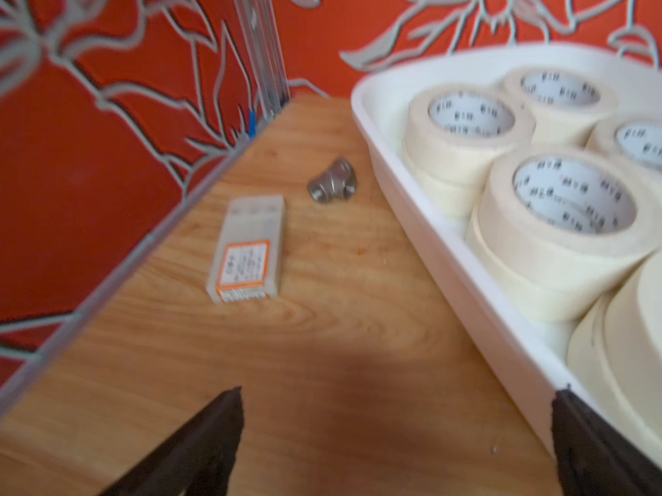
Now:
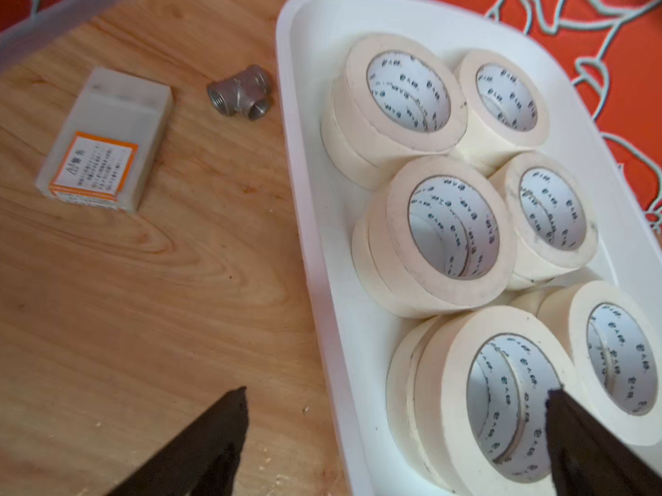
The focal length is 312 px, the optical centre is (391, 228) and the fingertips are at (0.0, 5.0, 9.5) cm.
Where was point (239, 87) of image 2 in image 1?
[331, 176]
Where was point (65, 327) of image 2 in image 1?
[244, 408]
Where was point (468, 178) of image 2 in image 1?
[561, 151]
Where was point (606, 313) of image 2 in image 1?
out of view
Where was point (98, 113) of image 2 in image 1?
[239, 228]
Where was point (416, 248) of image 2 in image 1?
[541, 220]
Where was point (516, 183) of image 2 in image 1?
[613, 142]
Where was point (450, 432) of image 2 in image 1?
out of view
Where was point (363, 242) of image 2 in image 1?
[483, 248]
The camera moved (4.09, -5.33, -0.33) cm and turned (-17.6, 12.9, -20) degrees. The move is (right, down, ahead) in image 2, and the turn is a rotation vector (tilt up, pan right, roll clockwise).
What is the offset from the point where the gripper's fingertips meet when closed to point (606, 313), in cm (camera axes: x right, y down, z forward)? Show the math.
In image 1: out of view, so can't triangulate
Depth ≈ 27.8 cm
Right of the camera ≈ 19.2 cm
Down from the camera ≈ 7.1 cm
From the fingertips = (right, down, depth) - fingertips = (19.2, 7.1, 27.8) - (0.0, 5.0, 9.5) = (19.2, 2.1, 18.3) cm
Would closing now pinch that exact spot? no
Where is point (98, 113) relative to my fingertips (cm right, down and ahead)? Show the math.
In image 1: (239, 228)
Lens distortion: small, but non-square pixels can throw off triangulation
Depth ≈ 21.7 cm
Right of the camera ≈ -20.5 cm
Down from the camera ≈ -7.5 cm
From the fingertips = (right, down, depth) - fingertips = (-20.5, -7.5, 21.7) - (0.0, 5.0, 9.5) = (-20.5, -12.5, 12.2) cm
Would closing now pinch that exact spot? no
